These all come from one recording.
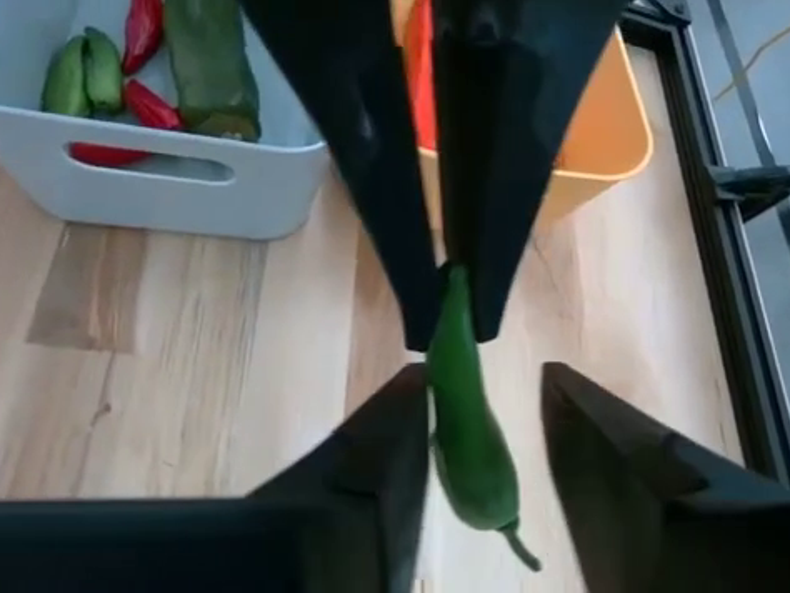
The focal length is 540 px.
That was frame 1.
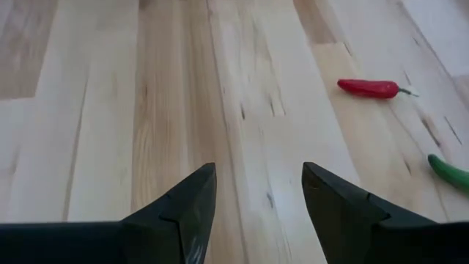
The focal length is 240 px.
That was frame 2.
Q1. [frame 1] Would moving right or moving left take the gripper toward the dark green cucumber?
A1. Left.

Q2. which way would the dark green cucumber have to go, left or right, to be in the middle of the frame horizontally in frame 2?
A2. Left.

